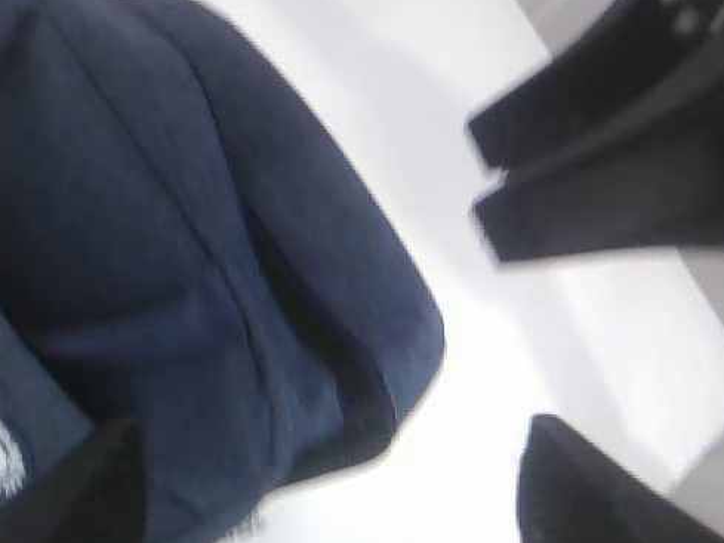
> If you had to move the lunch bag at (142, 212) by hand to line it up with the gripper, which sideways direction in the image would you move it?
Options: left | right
right
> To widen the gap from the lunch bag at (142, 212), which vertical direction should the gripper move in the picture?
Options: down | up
down
